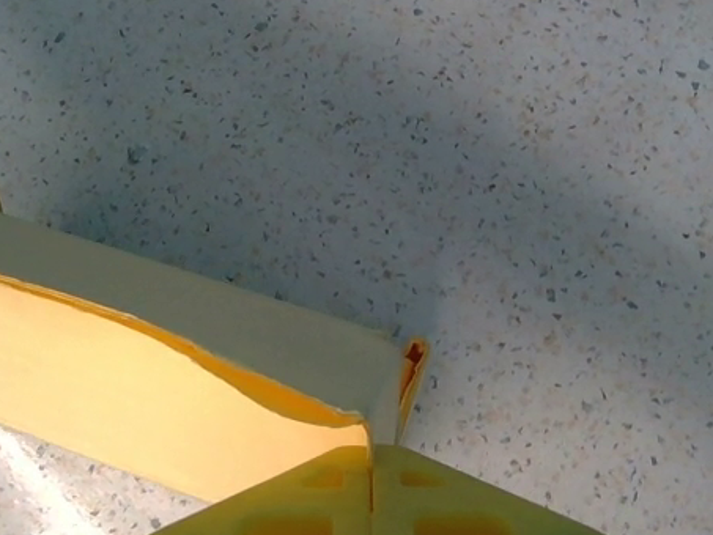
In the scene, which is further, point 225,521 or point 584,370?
point 584,370

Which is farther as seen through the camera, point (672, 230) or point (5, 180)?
point (5, 180)

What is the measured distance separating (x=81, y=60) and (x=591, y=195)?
0.21 metres

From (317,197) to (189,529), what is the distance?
17.4cm

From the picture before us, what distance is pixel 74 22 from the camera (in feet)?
0.83

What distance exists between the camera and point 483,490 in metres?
0.08

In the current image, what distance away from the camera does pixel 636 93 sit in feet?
0.75

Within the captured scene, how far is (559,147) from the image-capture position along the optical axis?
0.23 metres

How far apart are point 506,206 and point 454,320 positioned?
4.6 cm

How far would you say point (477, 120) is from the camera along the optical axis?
232 mm

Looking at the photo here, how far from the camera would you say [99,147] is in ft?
0.80

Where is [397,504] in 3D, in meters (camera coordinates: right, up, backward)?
(0.005, -0.028, -0.073)

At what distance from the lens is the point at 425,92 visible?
235 millimetres

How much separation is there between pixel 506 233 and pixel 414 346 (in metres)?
0.05

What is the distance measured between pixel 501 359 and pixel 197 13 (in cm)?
18.2

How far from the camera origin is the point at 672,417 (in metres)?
0.21

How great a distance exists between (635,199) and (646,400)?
0.235 ft

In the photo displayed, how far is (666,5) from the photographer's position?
9.13 inches

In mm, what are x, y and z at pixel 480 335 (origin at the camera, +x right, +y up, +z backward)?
(44, -24, -220)

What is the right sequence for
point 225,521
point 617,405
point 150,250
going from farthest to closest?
1. point 150,250
2. point 617,405
3. point 225,521

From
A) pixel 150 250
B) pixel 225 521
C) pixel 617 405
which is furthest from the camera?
pixel 150 250

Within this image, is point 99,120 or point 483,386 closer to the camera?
point 483,386

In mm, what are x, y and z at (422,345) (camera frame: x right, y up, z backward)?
(23, -28, -220)
